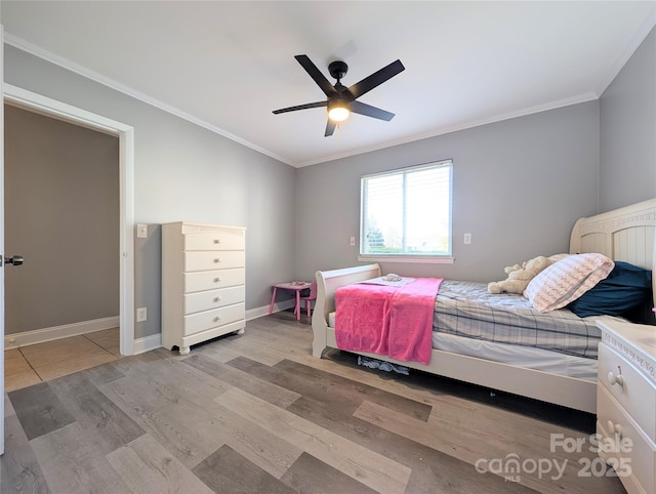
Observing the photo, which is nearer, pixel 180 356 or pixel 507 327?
pixel 507 327

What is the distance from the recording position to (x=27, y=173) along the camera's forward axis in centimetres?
244

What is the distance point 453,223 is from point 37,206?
447 centimetres

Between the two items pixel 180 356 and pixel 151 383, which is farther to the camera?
pixel 180 356

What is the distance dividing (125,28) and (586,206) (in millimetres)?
3914

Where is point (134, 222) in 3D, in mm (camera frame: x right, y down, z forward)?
(-1767, -220, 2227)

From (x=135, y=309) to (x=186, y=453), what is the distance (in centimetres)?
160

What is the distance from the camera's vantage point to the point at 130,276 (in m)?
2.20

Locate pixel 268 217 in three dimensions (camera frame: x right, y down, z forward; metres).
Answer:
(-0.90, -0.44, 3.64)

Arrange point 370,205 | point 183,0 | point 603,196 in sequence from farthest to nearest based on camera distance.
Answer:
point 370,205 → point 603,196 → point 183,0

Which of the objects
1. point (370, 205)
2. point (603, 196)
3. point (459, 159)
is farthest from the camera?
point (370, 205)

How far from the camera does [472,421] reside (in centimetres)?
137

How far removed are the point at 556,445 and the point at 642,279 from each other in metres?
1.00

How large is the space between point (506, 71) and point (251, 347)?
10.6ft

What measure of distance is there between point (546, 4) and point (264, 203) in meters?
3.18

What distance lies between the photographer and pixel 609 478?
1.03 meters

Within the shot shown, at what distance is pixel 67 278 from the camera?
106 inches

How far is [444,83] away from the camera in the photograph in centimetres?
208

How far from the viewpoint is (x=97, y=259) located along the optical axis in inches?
116

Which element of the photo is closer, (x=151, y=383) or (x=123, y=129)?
(x=151, y=383)

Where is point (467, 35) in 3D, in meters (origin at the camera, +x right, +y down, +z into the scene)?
(0.92, -1.40, 1.61)

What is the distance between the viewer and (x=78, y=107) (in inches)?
76.2

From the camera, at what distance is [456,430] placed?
51.1 inches
